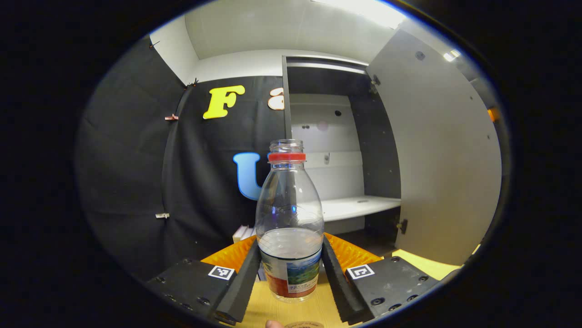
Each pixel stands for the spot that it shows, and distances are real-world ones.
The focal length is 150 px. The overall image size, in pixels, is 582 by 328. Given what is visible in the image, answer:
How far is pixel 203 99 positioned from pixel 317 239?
1.14 metres

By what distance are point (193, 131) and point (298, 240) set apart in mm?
983

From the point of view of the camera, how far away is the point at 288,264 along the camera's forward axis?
0.306ft

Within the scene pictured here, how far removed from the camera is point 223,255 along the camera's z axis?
0.09 m

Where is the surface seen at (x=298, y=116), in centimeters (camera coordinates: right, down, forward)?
(4.5, -26.6, 66.8)

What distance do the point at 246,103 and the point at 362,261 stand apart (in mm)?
1013

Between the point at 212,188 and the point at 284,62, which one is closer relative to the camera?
the point at 284,62

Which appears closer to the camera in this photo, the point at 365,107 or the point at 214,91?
the point at 365,107

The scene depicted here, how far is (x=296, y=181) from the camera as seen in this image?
0.352 ft

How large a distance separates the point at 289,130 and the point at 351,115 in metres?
0.52

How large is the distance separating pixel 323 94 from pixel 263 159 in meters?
0.53

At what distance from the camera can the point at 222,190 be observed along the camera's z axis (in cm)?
74.6

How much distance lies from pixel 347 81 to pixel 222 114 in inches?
30.05

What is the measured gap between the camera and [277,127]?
2.778 ft

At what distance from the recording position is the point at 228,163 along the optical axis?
777mm

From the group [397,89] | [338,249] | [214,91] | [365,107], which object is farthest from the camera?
[214,91]

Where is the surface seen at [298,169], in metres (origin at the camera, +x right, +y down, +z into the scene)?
(0.007, 0.004, 0.112)

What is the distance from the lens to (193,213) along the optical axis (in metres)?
0.69

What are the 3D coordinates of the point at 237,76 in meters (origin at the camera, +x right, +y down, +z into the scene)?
(-0.420, -0.813, 0.911)

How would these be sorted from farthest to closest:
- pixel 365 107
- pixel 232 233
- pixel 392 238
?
1. pixel 232 233
2. pixel 365 107
3. pixel 392 238

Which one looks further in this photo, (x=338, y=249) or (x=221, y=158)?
(x=221, y=158)

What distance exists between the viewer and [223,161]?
77.6 cm

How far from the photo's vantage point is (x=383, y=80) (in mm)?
359
